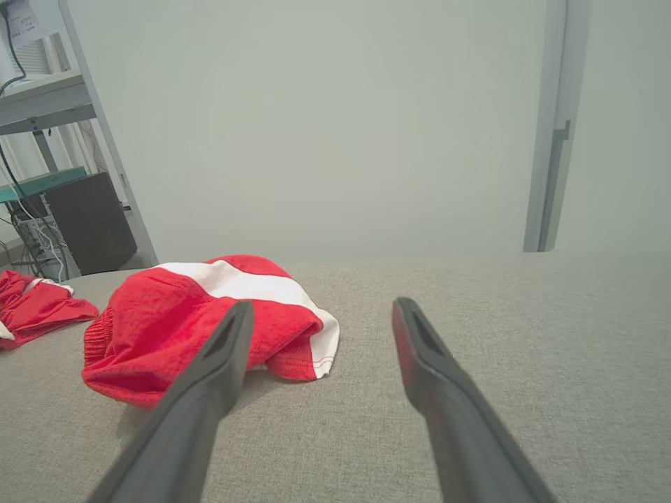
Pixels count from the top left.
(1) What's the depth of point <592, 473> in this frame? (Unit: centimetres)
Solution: around 18.8 cm
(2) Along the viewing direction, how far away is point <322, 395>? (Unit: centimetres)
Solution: around 25.8 cm
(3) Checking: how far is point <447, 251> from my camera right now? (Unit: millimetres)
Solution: around 801 mm
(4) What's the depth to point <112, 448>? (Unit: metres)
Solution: around 0.237 m
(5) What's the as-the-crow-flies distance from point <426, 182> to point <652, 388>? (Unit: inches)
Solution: around 22.4 in
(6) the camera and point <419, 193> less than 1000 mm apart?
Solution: yes
